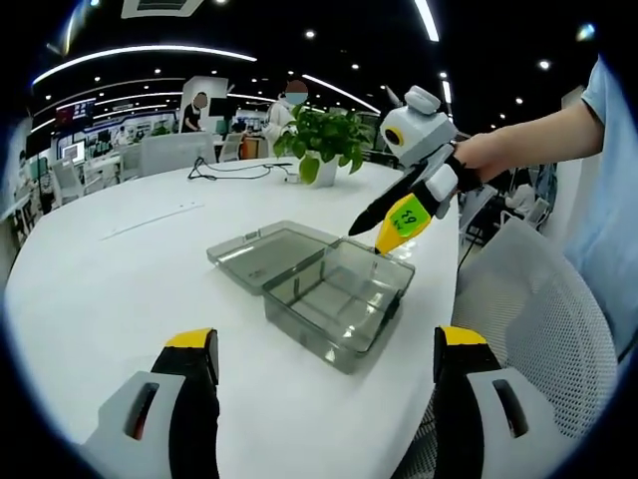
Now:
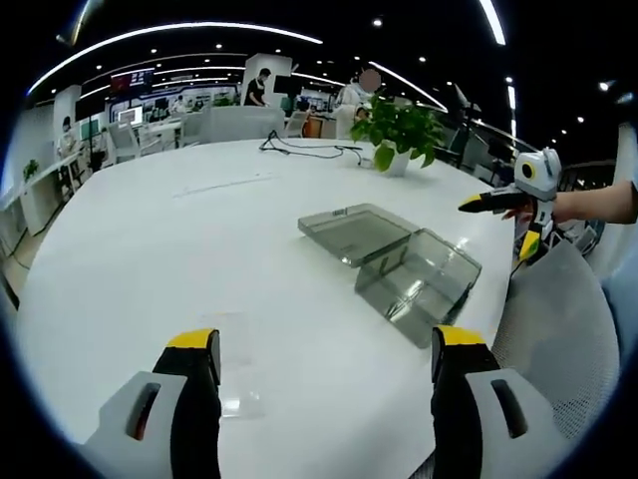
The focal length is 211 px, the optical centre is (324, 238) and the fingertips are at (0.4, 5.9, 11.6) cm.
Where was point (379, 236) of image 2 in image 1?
[294, 254]
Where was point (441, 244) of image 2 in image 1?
[365, 252]
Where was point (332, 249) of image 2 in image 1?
[237, 279]
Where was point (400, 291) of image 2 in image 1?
[323, 311]
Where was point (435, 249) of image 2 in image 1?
[359, 258]
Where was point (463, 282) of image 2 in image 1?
[393, 289]
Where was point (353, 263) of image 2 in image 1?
[254, 292]
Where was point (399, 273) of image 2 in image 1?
[320, 291]
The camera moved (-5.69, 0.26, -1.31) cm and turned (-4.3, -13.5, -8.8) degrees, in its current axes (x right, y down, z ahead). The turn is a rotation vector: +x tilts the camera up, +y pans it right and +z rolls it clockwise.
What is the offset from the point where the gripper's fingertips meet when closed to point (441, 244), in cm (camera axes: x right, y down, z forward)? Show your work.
Match in image 1: (365, 252)
Lens distortion: too large to triangulate
Depth ≈ 28.8 cm
Right of the camera ≈ 17.9 cm
Down from the camera ≈ 1.0 cm
Offset = (right, down, depth) − fingertips = (17.9, 1.0, 28.8) − (0.4, 5.9, 11.6) = (17.5, -4.9, 17.2) cm
If I closed now, would that point be between the fingertips? no
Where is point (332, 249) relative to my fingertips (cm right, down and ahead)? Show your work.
Match in image 1: (237, 279)
Lens distortion: too large to triangulate
Depth ≈ 25.3 cm
Right of the camera = (x − centre x) × depth / focal length = (332 − 324) × 25.3 / 211 = 1.0 cm
Down from the camera = (y − centre y) × depth / focal length = (249 − 238) × 25.3 / 211 = 1.3 cm
Offset = (right, down, depth) − fingertips = (1.0, 1.3, 25.3) − (0.4, 5.9, 11.6) = (0.6, -4.6, 13.7) cm
If I closed now, would that point be between the fingertips? no
